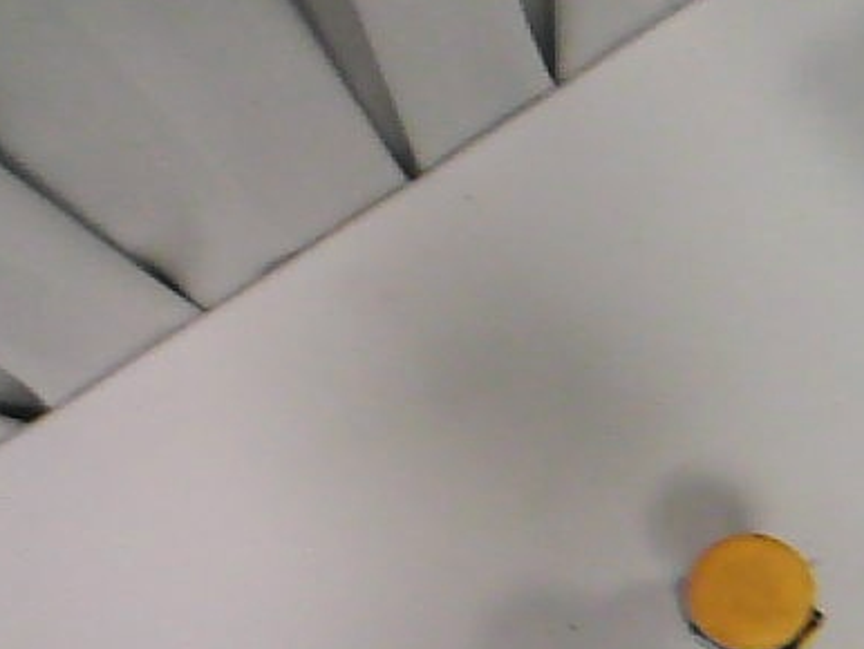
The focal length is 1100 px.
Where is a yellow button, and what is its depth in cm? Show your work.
Pixel: (753, 585)
Edges: (686, 594), (815, 594)
Span in the image = 815 - 686 = 129 px
Actual span: about 3.9 cm
Distance from the camera = focal length * actual span / span in the image = 1100 * 3.9 / 129 = 33.3 cm
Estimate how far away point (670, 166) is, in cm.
48.2
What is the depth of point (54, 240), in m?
0.41
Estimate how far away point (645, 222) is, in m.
0.48
